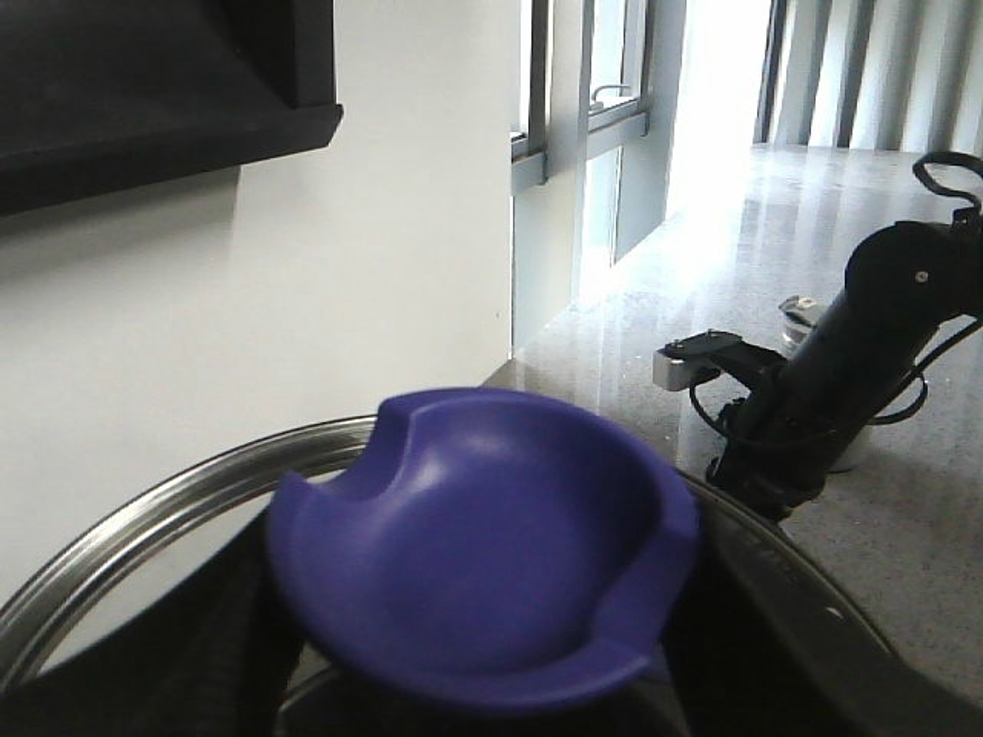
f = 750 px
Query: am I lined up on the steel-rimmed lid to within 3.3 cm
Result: No.
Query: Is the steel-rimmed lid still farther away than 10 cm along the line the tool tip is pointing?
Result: No.
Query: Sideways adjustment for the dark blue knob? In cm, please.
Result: Something like 0.1 cm to the left.
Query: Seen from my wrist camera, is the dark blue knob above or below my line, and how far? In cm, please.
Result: That's 0.8 cm up, gripper frame.
